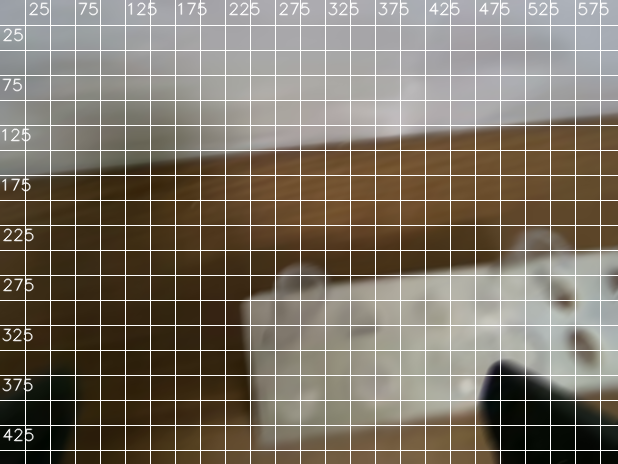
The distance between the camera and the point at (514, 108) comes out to 334 mm.
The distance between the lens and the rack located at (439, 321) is 172 mm.
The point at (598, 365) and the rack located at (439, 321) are 65 mm apart.
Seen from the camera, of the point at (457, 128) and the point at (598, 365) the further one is the point at (457, 128).
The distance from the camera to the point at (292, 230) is 286 mm.
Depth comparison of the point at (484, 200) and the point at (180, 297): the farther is the point at (484, 200).
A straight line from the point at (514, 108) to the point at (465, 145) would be 45 mm long.
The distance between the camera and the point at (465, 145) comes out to 338 mm.
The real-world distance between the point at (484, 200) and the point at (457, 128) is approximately 65 mm.
